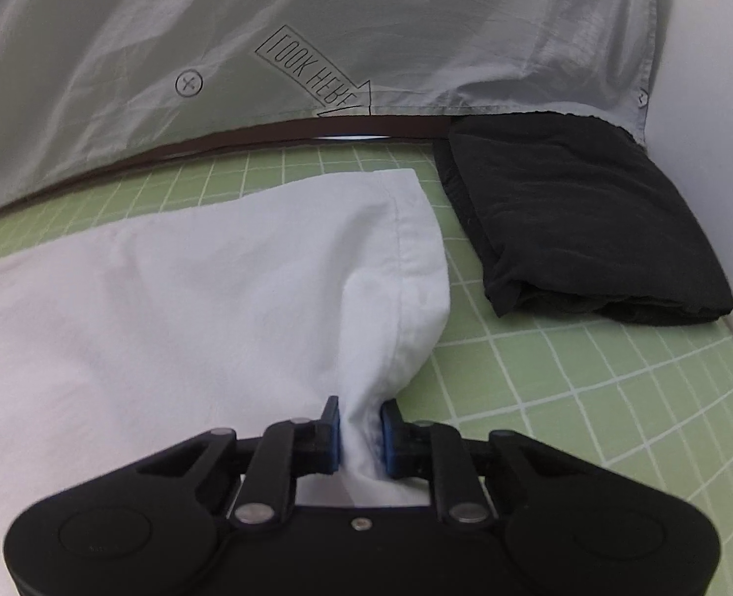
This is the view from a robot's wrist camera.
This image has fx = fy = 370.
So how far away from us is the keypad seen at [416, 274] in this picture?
Keypad not found.

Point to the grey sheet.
[308, 49]

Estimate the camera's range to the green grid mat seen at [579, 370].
Around 0.189 metres.

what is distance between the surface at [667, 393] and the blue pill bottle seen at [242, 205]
Not found.

